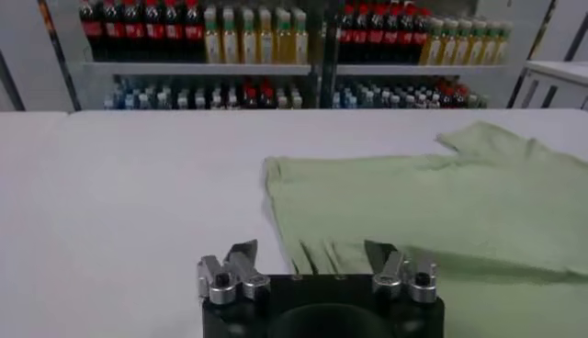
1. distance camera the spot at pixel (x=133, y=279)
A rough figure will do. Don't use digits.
Two hundred eighty-five millimetres
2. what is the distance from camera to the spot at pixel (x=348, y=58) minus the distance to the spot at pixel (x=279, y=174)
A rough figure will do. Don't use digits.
Eight hundred ninety-eight millimetres
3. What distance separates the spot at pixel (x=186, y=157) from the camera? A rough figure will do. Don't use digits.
Four hundred seventy millimetres
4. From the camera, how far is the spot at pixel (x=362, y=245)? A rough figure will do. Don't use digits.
Three hundred thirty-four millimetres
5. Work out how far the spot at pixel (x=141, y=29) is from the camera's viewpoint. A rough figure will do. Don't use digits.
One thousand one hundred thirty-four millimetres
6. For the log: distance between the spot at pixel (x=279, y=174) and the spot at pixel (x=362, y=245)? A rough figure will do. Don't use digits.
One hundred sixty-five millimetres
